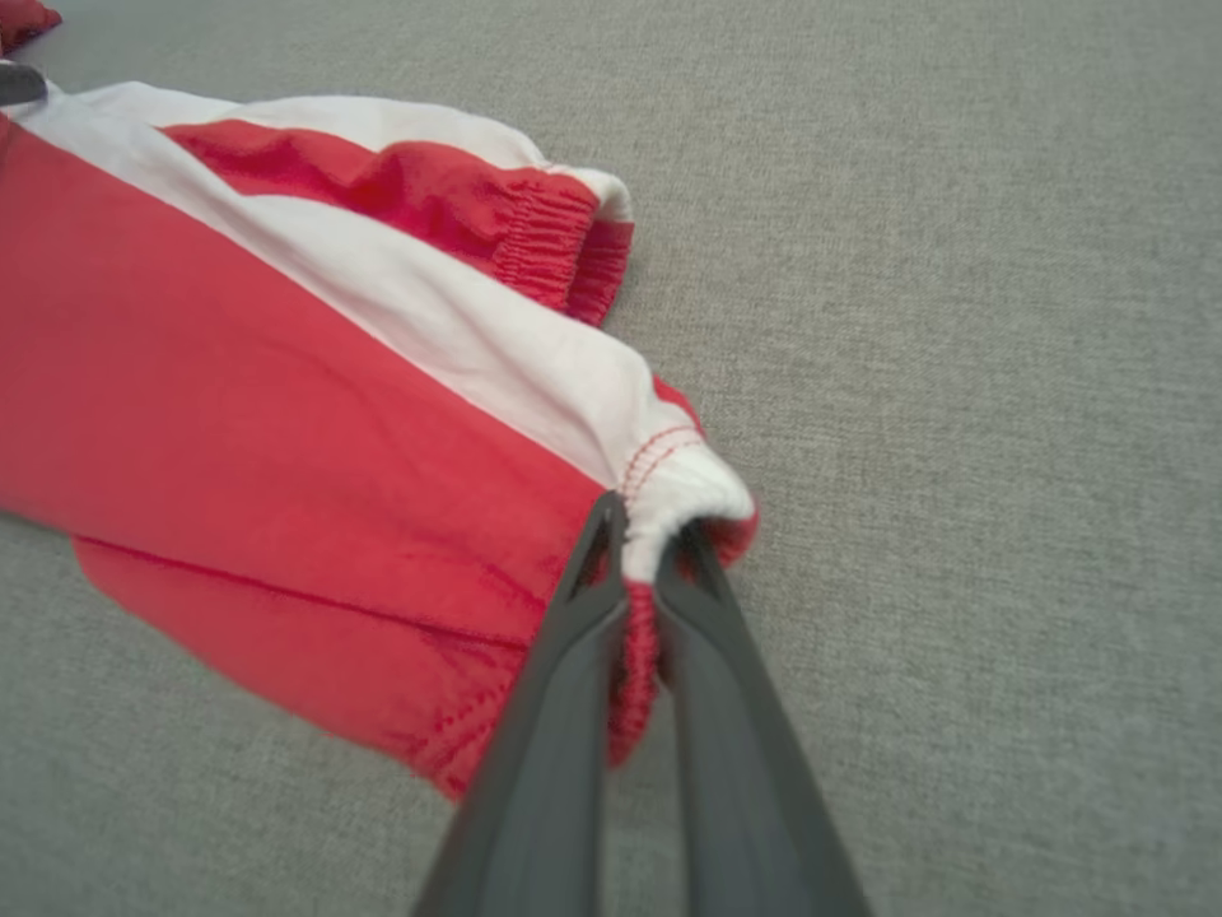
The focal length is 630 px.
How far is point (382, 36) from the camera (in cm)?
26.1
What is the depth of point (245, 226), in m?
0.163
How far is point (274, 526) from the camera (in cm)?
13.8
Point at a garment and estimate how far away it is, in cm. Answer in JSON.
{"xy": [196, 320], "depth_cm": 16.1}
